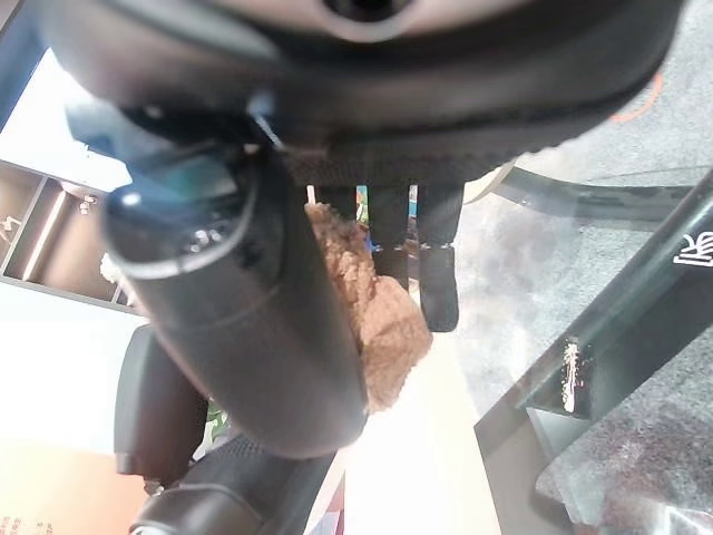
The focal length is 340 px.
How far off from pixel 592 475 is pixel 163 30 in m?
0.366

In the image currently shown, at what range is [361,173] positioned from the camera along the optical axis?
74 millimetres

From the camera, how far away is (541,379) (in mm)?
320

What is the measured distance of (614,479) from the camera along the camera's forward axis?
0.851ft

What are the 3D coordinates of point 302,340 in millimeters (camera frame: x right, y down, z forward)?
(-11, 13, 68)

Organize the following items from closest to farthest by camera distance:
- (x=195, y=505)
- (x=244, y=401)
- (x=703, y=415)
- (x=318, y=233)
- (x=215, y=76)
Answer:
(x=215, y=76) → (x=244, y=401) → (x=318, y=233) → (x=195, y=505) → (x=703, y=415)

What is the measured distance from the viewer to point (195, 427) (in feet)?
0.580

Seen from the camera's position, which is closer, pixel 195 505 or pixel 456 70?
pixel 456 70

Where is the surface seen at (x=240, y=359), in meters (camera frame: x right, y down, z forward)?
(-0.022, 0.015, 0.064)

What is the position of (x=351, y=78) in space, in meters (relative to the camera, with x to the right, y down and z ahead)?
(-0.001, -0.028, 0.047)

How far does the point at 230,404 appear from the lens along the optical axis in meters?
0.073

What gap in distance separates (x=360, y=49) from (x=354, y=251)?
6.1cm

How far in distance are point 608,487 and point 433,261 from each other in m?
0.276

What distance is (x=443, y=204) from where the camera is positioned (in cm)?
10.7

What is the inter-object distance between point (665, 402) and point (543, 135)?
294mm

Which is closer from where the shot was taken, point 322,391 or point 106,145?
point 106,145

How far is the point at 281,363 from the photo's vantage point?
68 mm

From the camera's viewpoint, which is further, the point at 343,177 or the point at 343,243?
the point at 343,243

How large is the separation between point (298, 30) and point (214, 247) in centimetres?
3.2

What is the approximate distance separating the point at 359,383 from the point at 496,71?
0.074 m

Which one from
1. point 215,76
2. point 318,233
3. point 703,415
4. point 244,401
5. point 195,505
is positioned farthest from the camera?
point 703,415

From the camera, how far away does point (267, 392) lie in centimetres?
7.1

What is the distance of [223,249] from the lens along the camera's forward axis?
5.3 cm
